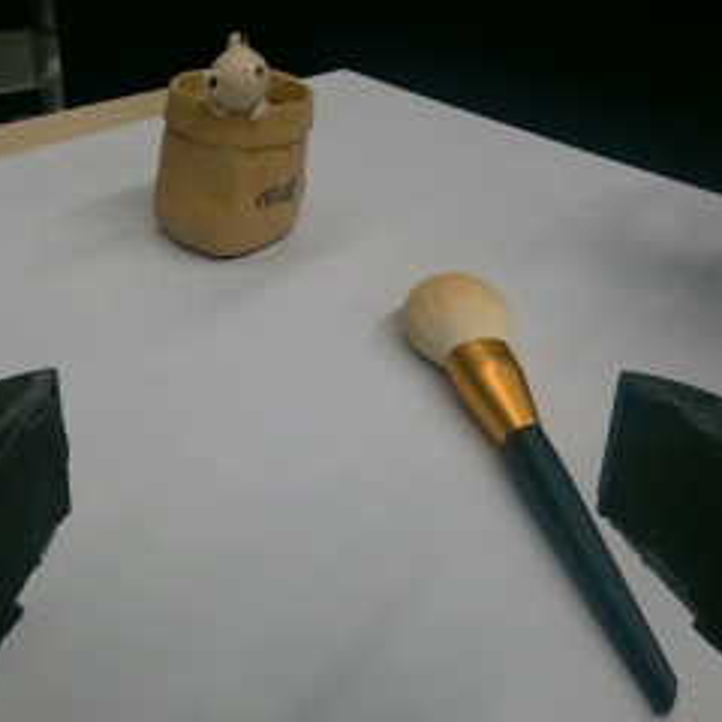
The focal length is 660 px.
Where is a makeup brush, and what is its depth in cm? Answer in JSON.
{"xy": [455, 308], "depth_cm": 28.2}
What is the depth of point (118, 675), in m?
0.177
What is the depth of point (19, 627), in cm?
18.3
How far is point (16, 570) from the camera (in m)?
0.080
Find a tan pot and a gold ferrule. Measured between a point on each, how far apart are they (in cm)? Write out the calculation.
Tan pot: at (230, 166), depth ~ 31.6 cm
Gold ferrule: at (482, 368), depth ~ 26.4 cm
Offset in the image plane ~ 14.3 cm
Depth offset = 31.6 - 26.4 = 5.2 cm
Distance = sqrt(offset in the image plane**2 + depth offset**2) = sqrt(14.3**2 + 5.2**2) = 15.2 cm
